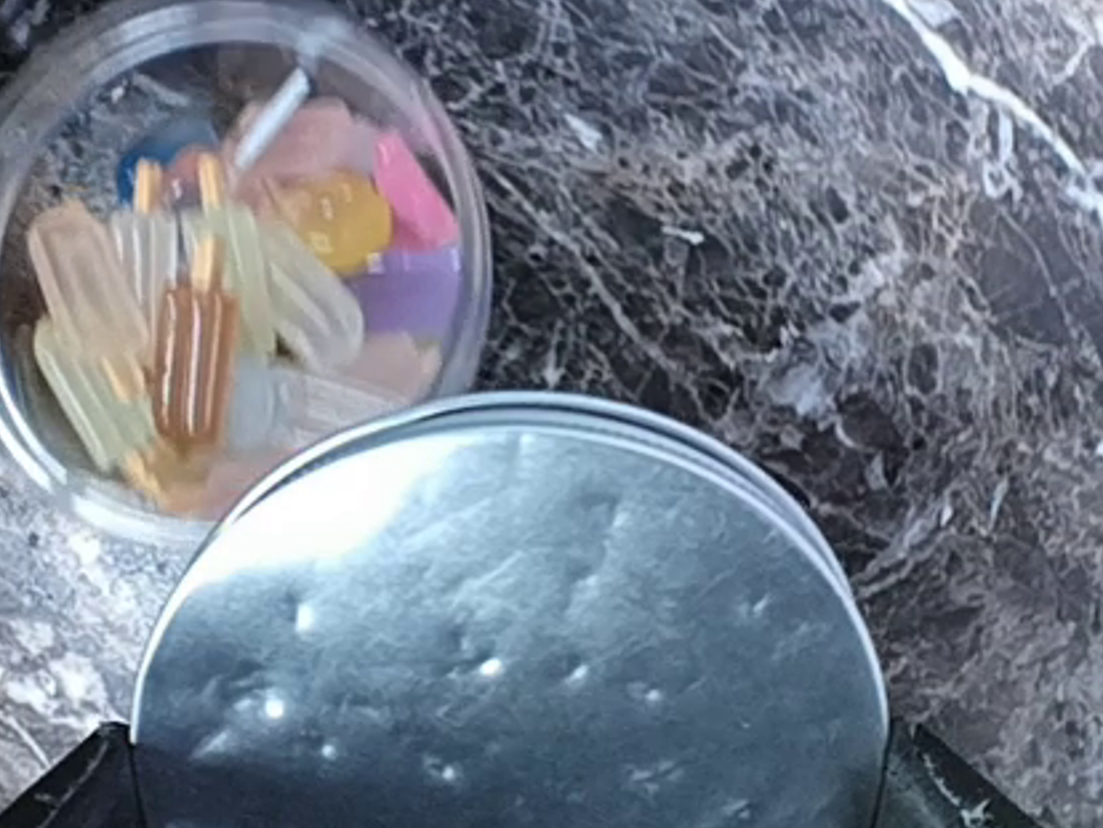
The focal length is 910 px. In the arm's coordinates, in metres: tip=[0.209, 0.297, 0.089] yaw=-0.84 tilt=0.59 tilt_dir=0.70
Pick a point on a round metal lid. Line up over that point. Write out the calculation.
Round metal lid: pixel (512, 680)
Spot straight below the gripper: (505, 784)
Offset right in the image ~ 0.001 m
Offset up in the image ~ 0.016 m
Image right, in the arm's axes = (cos(yaw), sin(yaw)) = (cos(-0.84), sin(-0.84)) = (0.667, -0.745)
Image up, in the arm's axes = (-sin(yaw), cos(yaw)) = (0.745, 0.667)
Move = offset right * image right + offset up * image up = 0.001 * (0.667, -0.745) + 0.016 * (0.745, 0.667) = (0.013, 0.010) m
Goal = tip + move = (0.209, 0.297) + (0.013, 0.010) = (0.222, 0.307) m
Distance to move = sqrt(0.013**2 + 0.010**2) = 0.016 m
Lined up already (within 0.02 m)? 0.016 < 0.02, so yes
